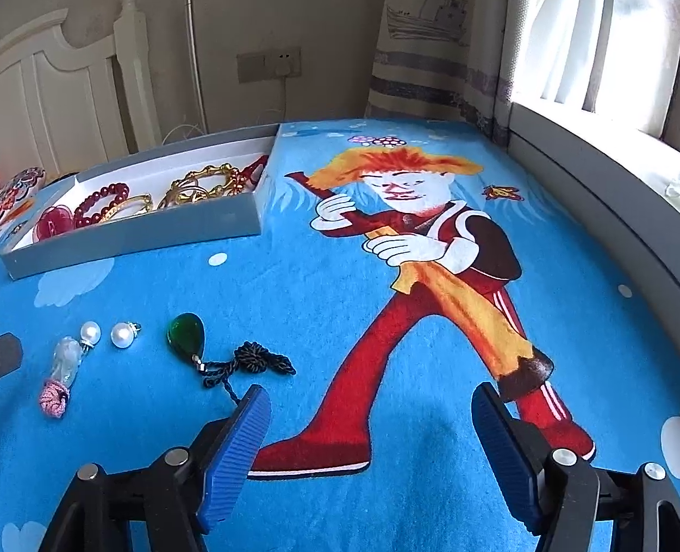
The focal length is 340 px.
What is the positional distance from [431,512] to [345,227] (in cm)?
17.9

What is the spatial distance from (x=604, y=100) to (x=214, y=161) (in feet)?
1.924

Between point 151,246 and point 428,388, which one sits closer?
point 428,388

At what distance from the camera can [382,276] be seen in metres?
0.190

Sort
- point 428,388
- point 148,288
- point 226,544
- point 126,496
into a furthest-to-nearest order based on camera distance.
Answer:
point 148,288
point 428,388
point 226,544
point 126,496

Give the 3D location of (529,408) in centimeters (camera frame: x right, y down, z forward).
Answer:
(8.2, 5.7, 12.1)

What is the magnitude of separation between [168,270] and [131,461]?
12.9 centimetres

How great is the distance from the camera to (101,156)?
2.713ft

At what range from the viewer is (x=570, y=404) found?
11.9cm

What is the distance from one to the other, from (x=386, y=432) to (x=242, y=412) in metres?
0.059

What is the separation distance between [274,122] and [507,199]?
0.797 metres

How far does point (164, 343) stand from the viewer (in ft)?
0.523

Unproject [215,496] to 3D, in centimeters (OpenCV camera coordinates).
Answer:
(-3.2, 5.2, 6.4)

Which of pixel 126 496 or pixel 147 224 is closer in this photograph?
pixel 126 496

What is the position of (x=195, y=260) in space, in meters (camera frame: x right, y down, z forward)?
(-0.097, -0.012, 0.211)

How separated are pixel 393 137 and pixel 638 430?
0.373 meters

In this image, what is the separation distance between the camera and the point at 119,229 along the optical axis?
20.7cm

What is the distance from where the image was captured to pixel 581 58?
32.3 cm

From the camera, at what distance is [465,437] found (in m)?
0.116

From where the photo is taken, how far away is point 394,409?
0.129m

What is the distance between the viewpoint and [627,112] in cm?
36.5

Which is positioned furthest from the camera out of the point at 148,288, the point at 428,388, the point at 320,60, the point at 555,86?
the point at 320,60

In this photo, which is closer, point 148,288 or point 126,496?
point 126,496
